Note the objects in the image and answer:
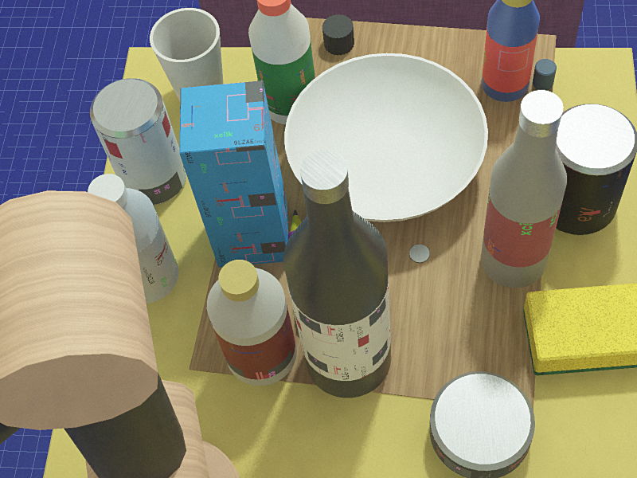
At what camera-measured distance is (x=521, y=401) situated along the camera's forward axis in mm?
838

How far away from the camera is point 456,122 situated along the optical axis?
0.993m

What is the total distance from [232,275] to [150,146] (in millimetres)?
193

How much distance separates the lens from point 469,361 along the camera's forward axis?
2.940 ft

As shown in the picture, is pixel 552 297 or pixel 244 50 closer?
pixel 552 297

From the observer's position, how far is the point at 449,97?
99.7cm

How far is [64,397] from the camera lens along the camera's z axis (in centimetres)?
50.1

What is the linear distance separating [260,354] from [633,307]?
1.046ft

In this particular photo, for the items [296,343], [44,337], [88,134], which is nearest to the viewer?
[44,337]

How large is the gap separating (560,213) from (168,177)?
0.366 meters

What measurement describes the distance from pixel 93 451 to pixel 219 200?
29.8cm

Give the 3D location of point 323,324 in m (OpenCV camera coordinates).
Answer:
(0.004, 0.064, 0.761)

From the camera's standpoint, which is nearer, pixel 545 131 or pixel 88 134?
pixel 545 131

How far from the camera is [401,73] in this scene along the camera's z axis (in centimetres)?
101.2

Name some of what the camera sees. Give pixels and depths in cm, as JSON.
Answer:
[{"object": "coin", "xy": [419, 253], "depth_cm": 95.0}, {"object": "can", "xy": [138, 138], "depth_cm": 90.5}]

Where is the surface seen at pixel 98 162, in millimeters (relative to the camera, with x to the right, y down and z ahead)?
(-421, -147, 1957)

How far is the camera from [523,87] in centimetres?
101.8

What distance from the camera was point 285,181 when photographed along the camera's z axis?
100.4cm
